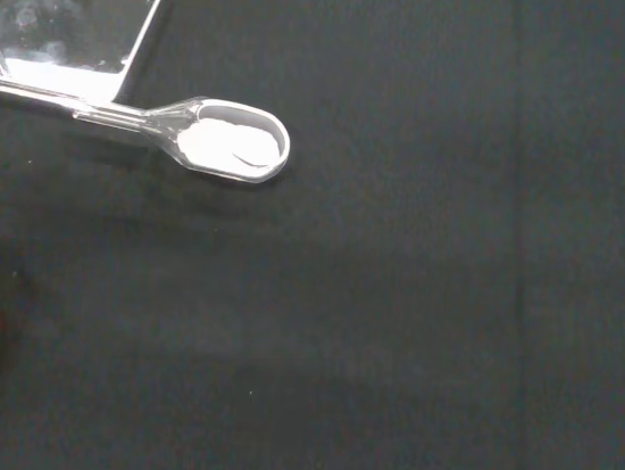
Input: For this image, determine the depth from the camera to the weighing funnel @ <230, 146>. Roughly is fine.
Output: 338 mm
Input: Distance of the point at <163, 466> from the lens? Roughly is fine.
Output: 272 mm
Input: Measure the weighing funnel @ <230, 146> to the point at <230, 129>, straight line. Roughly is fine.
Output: 10 mm
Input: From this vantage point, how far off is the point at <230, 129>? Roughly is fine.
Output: 343 mm
